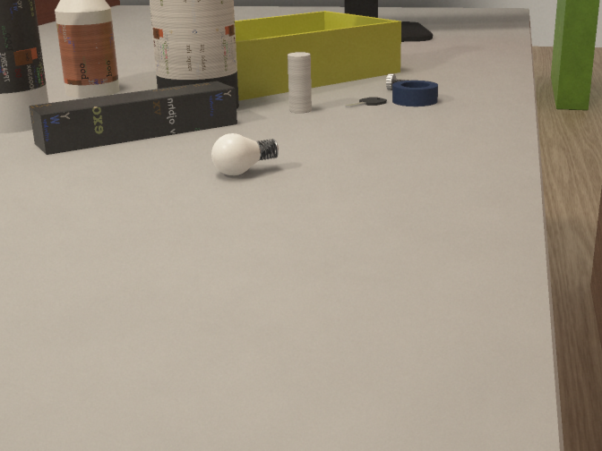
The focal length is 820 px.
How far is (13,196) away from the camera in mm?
642

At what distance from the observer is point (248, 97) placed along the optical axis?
37.27 inches

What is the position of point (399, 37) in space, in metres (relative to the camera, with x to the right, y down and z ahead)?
(0.128, -0.244, 1.058)

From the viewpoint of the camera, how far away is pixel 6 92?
813 mm

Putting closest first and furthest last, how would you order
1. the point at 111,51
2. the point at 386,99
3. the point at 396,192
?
the point at 396,192 → the point at 386,99 → the point at 111,51

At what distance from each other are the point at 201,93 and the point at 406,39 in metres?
0.597

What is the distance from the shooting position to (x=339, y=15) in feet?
3.737

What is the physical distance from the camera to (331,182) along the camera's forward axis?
0.654m

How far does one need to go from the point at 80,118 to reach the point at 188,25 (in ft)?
0.527

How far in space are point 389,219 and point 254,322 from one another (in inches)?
6.77

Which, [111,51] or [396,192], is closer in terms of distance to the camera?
[396,192]

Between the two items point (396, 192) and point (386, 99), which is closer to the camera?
point (396, 192)

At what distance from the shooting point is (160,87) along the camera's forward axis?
2.885 ft

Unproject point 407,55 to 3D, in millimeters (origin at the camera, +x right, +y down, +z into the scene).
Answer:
(156, -251, 1200)

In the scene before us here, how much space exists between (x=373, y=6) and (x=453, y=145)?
0.700m

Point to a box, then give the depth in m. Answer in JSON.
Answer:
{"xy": [132, 116], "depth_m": 0.778}

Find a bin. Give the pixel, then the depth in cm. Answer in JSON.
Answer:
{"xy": [325, 48], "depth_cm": 99.2}

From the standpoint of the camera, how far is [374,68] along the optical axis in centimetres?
104.7

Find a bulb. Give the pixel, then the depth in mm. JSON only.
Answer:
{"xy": [241, 153], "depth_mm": 659}

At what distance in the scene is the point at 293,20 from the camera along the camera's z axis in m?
1.138
